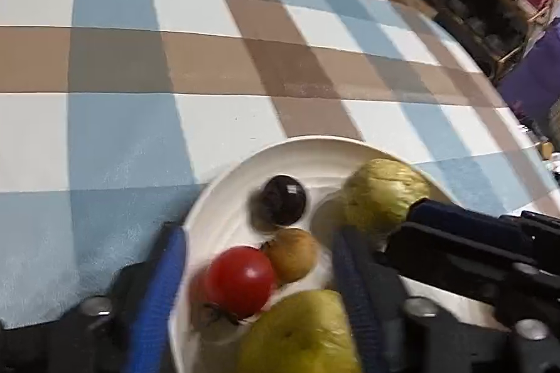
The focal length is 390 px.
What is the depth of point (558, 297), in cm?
8.1
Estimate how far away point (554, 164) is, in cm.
73.7
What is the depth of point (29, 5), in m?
0.24
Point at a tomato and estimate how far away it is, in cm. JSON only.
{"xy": [240, 278], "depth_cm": 13.9}
